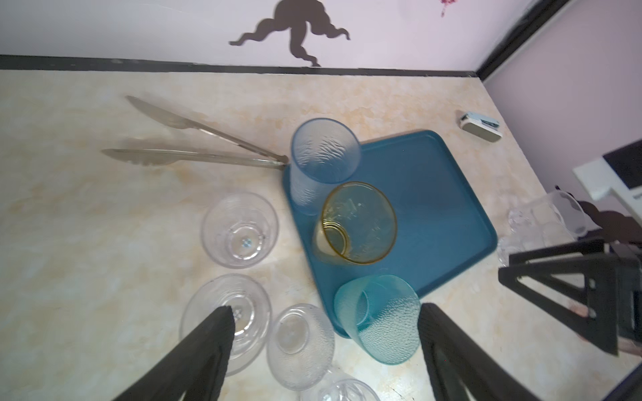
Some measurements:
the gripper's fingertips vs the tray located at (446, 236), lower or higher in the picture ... lower
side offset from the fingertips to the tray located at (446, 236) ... 23.5 cm to the right
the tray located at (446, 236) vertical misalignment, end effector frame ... 17.5 cm down
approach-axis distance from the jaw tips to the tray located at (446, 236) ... 28.4 cm
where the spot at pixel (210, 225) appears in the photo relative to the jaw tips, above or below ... above
